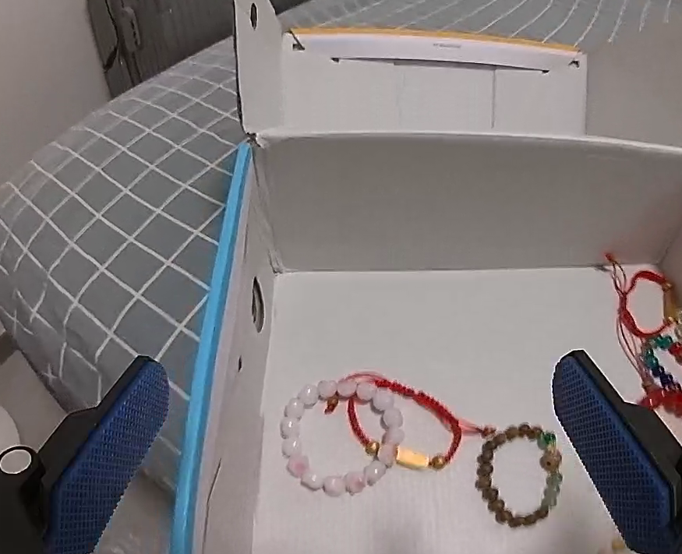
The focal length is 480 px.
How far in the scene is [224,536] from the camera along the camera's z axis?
177 mm

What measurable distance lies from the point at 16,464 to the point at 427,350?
27.0 cm

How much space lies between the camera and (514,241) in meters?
0.331

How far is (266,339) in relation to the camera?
309 mm

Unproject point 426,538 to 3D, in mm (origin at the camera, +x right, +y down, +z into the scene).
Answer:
(46, 146, 236)

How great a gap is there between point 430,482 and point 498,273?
16.9cm

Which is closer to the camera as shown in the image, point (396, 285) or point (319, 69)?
point (396, 285)

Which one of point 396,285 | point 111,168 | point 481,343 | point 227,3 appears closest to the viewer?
point 481,343

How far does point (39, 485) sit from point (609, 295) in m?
0.376

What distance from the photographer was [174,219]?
389mm

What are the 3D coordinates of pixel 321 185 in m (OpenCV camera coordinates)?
(-0.012, -0.056, 0.290)

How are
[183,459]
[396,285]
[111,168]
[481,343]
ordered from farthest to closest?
[111,168], [396,285], [481,343], [183,459]

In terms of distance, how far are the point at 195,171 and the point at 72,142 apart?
17.8 cm

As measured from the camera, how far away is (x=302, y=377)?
300 millimetres

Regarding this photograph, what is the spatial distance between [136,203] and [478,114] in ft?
1.166

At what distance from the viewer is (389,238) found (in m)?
0.327

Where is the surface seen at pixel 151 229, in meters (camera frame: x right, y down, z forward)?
(-0.160, -0.038, 0.381)

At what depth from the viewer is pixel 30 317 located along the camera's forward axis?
35.5 cm

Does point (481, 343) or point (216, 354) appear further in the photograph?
point (481, 343)

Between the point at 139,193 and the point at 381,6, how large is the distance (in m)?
0.600

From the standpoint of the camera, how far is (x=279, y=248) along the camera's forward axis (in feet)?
1.089

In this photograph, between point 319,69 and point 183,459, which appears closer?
point 183,459

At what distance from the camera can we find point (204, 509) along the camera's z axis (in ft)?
0.513
